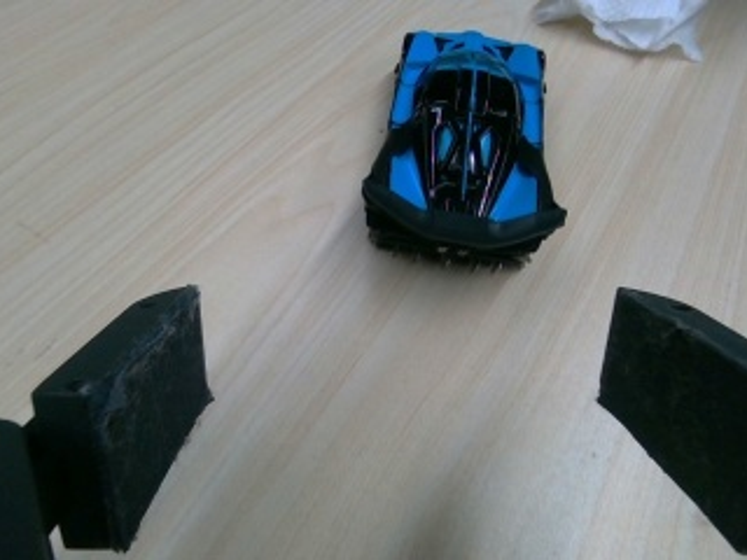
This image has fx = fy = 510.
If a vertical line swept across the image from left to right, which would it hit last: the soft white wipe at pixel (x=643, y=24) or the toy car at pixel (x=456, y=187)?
the soft white wipe
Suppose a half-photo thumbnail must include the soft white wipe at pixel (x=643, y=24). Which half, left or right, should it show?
right
